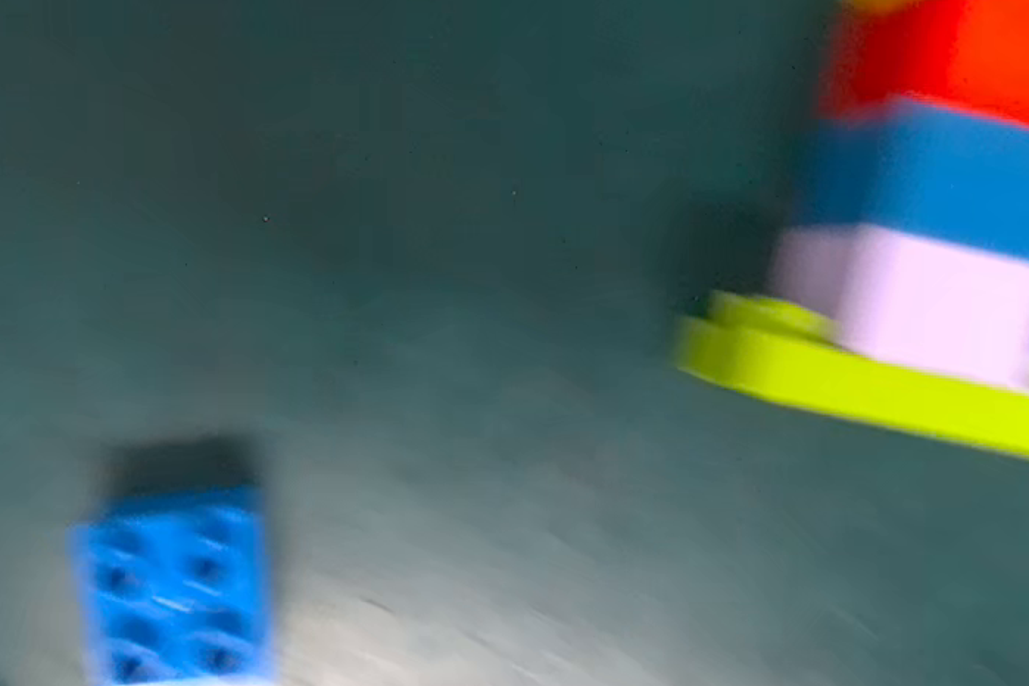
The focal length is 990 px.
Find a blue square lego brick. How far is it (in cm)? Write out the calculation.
Pixel: (175, 554)
Endpoints: (85, 606), (266, 587)
Size in the image = sqrt((266 - 85)^2 + (606 - 587)^2) = 182 px
True size ≈ 3.3 cm
Distance from the camera = focal length * true size / size in the image = 990 * 3.3 / 182 = 18.0 cm
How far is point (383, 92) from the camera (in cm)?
18.2
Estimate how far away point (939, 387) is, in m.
0.163
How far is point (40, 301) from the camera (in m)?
0.187
